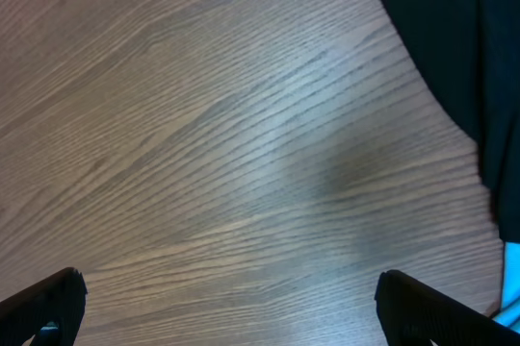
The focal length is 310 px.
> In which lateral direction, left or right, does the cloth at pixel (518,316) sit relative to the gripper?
right
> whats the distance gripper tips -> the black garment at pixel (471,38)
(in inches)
10.5 in in a straight line.
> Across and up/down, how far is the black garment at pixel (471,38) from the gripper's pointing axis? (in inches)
Move the gripper 7.1 in right and 2.6 in up.
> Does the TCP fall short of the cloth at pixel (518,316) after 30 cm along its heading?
No.
